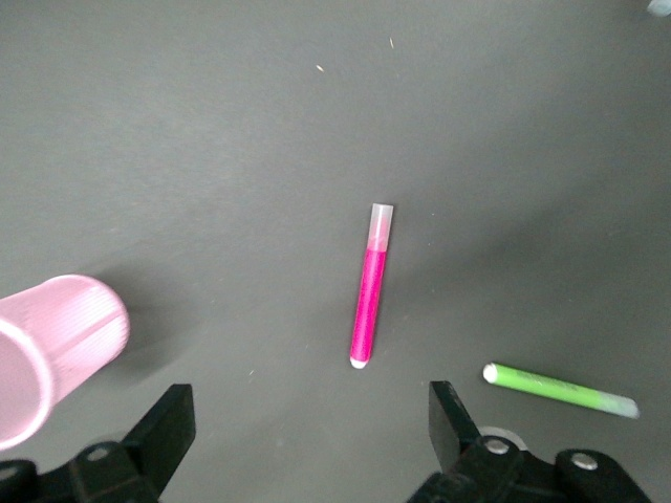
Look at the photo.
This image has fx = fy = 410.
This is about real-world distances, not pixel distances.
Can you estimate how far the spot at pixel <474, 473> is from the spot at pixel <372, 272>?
About 227 millimeters

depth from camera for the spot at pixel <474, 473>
About 94 millimeters

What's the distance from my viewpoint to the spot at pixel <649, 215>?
About 320 millimeters

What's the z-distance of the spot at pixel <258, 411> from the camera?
About 350 millimeters

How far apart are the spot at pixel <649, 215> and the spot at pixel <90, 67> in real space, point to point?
About 443 millimeters

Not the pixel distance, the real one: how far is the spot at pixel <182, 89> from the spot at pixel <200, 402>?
About 255 millimeters

